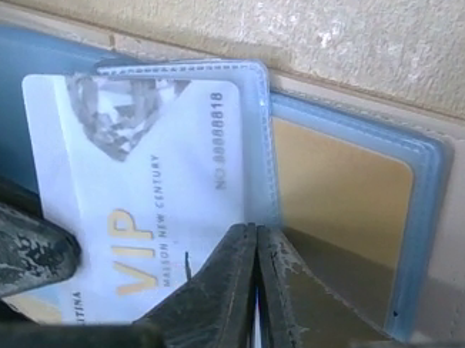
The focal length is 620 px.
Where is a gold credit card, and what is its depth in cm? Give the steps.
Pixel: (345, 184)
Edges: (282, 211), (402, 237)
Size in pixels = sqrt((402 - 282)**2 + (237 - 211)**2) = 123 px
True size ~ 2.9 cm
Depth = focal length * true size / size in pixels = 620 * 2.9 / 123 = 14.6 cm
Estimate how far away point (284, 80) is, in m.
0.14
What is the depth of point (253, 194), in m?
0.15
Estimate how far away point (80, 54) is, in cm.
16.7
